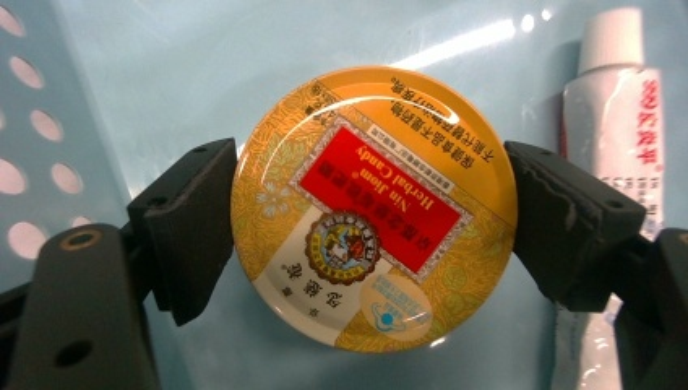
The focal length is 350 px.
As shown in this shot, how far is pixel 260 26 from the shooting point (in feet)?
0.365

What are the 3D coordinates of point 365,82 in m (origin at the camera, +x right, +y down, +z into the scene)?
(0.005, -0.025, 0.078)

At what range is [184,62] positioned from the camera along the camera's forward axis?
0.111 meters

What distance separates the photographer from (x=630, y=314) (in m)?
0.062

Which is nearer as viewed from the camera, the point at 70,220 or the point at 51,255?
the point at 51,255

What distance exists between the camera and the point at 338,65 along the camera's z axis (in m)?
0.111

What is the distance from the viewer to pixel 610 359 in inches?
3.70

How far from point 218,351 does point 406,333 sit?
65 mm

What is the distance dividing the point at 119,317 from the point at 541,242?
7.9 cm

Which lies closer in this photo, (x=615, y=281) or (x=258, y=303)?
(x=615, y=281)

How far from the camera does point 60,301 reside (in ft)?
0.166

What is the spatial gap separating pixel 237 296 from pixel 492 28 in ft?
0.384

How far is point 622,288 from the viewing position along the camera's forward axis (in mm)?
64

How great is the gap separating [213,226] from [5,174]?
1.95 inches

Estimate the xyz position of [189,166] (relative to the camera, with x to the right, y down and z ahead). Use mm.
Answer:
(-35, -6, 80)

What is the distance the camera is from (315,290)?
7.9 centimetres

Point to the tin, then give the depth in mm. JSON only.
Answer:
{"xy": [374, 205], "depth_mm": 78}
